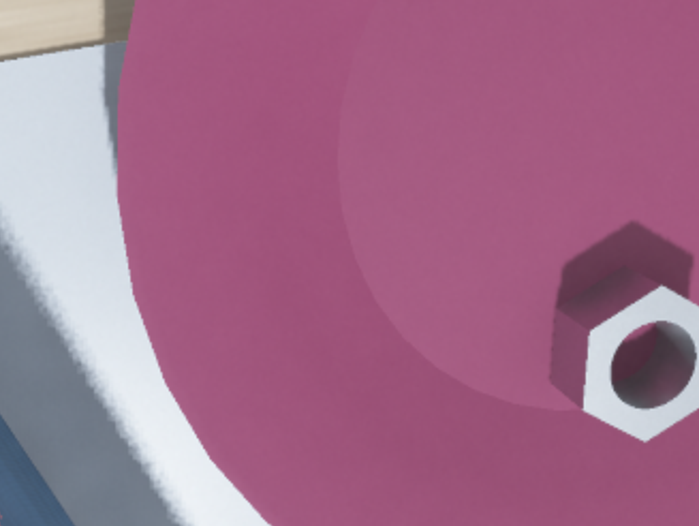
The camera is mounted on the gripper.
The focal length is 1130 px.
the nut at 665,370 depth (from camera): 0.27 m.
shallower of the plate at 567,110 and the spot at pixel 195,56: The spot at pixel 195,56.
measured distance the spot at pixel 167,50 to the nut at 665,370: 0.14 m.
distant one of the spot at pixel 167,50, the spot at pixel 90,460: The spot at pixel 90,460.
the spot at pixel 387,116 depth (from camera): 0.24 m.
